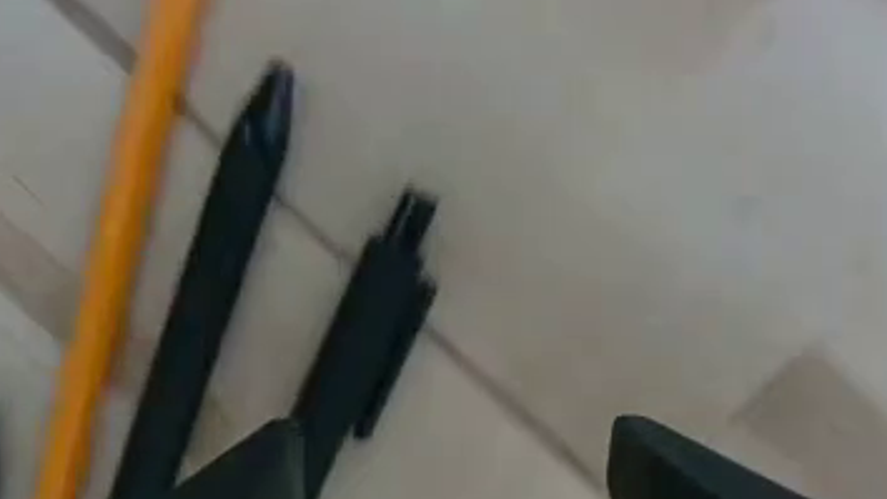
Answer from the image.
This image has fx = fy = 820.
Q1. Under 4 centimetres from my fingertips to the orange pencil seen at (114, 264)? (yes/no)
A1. No

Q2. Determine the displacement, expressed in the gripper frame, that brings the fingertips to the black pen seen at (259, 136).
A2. Left 3.4 centimetres, up 3.8 centimetres and forward 4.2 centimetres

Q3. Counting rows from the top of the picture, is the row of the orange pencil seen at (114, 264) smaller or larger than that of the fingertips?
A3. Smaller

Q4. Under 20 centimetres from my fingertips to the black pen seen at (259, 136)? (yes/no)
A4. Yes

